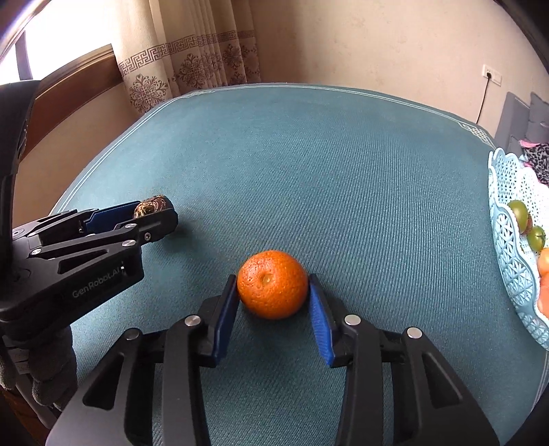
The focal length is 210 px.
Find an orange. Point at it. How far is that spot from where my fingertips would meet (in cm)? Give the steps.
Where the fingertips would meet: pixel (274, 284), depth ≈ 12.9 cm
Orange: pixel (271, 281), depth ≈ 9.8 cm
Forward = object depth − fingertip depth = 9.8 − 12.9 = -3.1 cm
Right of the fingertips ≈ -0.1 cm
Down from the fingertips ≈ -1.0 cm
Straight-line distance = √(forward² + right² + down²) = √((-3.1)² + (-0.1)² + (-1.0)²) = 3.3 cm
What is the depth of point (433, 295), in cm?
10.8
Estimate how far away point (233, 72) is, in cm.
81.0
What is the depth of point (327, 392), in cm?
8.8
